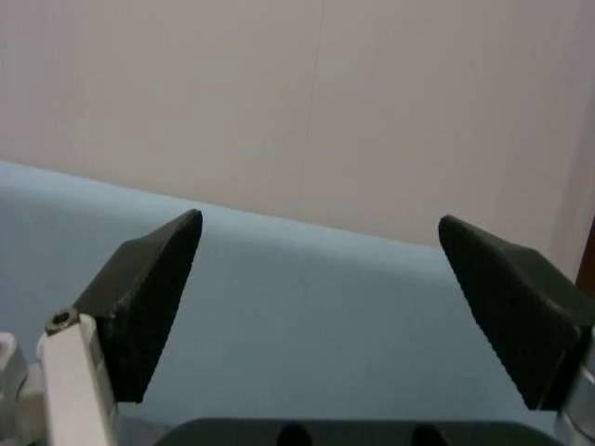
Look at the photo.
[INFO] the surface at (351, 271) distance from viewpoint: 64.6 centimeters
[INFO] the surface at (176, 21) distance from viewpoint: 66.3 centimeters
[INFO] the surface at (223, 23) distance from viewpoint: 66.4 centimeters
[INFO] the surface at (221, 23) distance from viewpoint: 66.4 centimeters
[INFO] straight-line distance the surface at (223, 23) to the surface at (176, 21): 10.5 centimeters
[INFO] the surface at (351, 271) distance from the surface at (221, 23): 49.8 centimeters
